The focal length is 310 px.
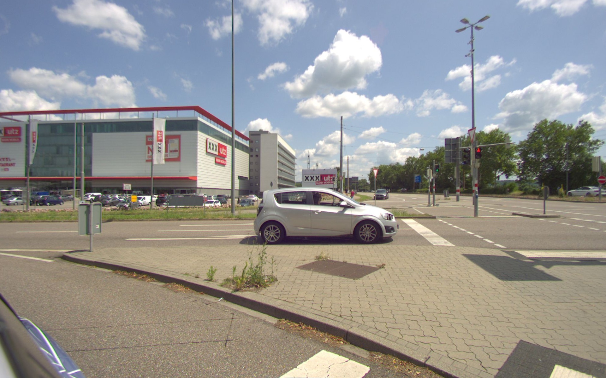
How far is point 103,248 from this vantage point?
8831 mm

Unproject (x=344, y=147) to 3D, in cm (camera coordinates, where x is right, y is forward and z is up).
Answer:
(668, 4597, 570)

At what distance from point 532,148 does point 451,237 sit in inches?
2612

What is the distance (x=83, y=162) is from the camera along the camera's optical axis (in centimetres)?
3578

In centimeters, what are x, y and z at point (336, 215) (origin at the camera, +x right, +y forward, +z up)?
(100, 816, -71)

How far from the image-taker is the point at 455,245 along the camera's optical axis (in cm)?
800

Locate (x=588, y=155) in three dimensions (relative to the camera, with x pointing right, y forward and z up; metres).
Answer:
(48.99, 53.22, 5.31)

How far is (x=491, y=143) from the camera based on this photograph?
259 feet

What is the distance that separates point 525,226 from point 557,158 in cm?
6185

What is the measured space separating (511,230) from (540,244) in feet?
7.93

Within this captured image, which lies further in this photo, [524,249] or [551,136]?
[551,136]

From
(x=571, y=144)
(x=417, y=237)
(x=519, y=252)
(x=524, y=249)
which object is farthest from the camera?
(x=571, y=144)

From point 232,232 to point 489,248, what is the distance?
780cm

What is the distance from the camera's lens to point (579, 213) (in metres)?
15.6

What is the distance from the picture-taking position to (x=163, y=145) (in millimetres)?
36100

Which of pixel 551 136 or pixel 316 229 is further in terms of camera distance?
pixel 551 136

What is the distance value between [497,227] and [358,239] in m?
6.15

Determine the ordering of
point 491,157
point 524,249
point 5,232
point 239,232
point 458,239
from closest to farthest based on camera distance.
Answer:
point 524,249
point 458,239
point 239,232
point 5,232
point 491,157

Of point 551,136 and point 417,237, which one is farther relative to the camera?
point 551,136

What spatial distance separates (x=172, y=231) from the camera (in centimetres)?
1207

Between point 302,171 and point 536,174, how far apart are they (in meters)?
48.9

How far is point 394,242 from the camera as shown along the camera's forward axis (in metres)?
8.44

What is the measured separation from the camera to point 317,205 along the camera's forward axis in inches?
341
